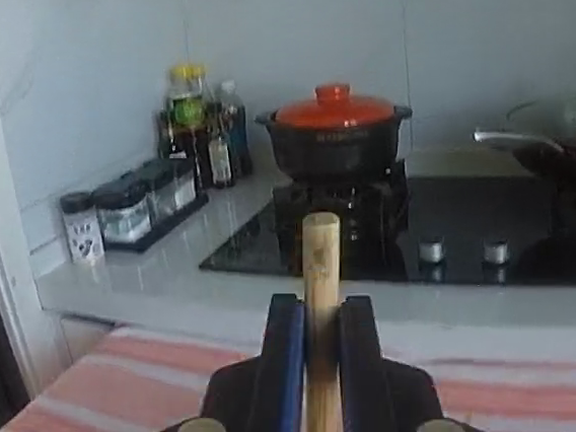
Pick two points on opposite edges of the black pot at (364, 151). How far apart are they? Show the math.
Physical span: about 19.7 cm
Opposite edges: (273, 150), (398, 143)
Span in the image = sqrt((398 - 273)^2 + (150 - 143)^2) = 125 px
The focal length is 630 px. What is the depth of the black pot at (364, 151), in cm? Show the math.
Distance from the camera = focal length * physical span / span in the image = 630 * 19.7 / 125 = 99.3 cm
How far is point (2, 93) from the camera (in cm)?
82.4
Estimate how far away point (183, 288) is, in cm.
82.8
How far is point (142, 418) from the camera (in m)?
0.624
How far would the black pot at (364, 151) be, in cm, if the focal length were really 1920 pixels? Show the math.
Distance from the camera = focal length * physical span / span in the image = 1920 * 19.7 / 125 = 302.6 cm
